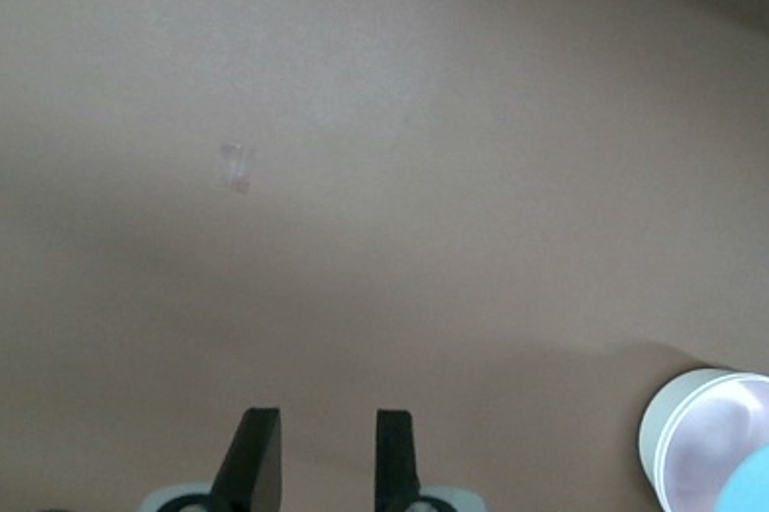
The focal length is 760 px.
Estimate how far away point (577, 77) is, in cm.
51.4
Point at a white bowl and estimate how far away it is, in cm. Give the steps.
Location: (711, 416)
Edges: (661, 501), (764, 377)
Span in pixels = √((764 - 661)² + (501 - 377)²) = 161 px
True span ≈ 11.0 cm
Distance from the camera = focal length × true span / span in pixels = 760 × 11.0 / 161 = 51.9 cm
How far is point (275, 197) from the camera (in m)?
0.49
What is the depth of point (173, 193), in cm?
47.7
